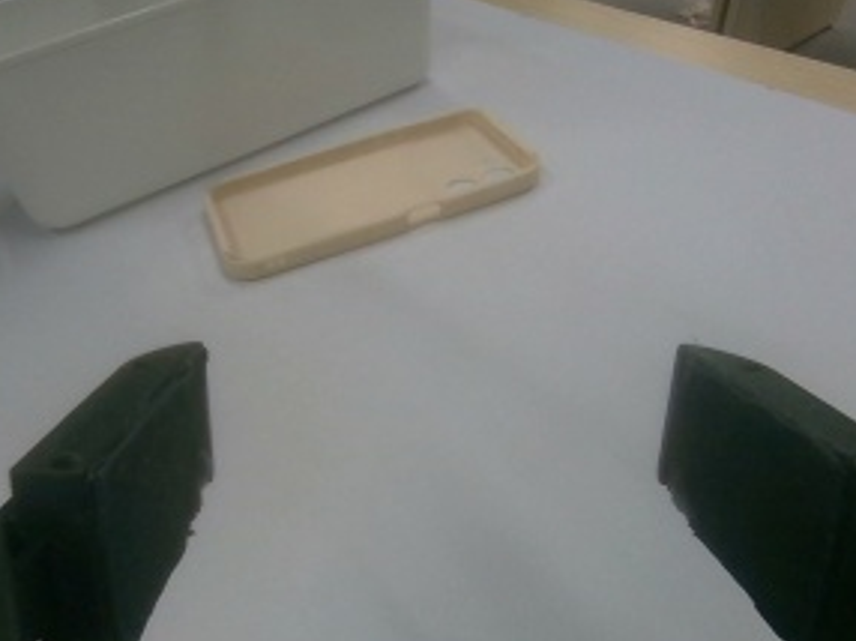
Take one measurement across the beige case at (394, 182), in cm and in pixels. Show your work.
Actual size ≈ 16.9 cm
Opposite edges: (214, 238), (517, 144)
Size in pixels = sqrt((517 - 214)^2 + (238 - 144)^2) = 317 px
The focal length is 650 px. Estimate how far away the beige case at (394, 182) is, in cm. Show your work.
Depth = focal length * actual size / size in pixels = 650 * 16.9 / 317 = 34.7 cm
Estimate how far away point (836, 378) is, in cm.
23.1
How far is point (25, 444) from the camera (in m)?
0.25
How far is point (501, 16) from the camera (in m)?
0.50
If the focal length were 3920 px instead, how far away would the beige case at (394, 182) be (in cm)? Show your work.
Depth = focal length * actual size / size in pixels = 3920 * 16.9 / 317 = 209.0 cm
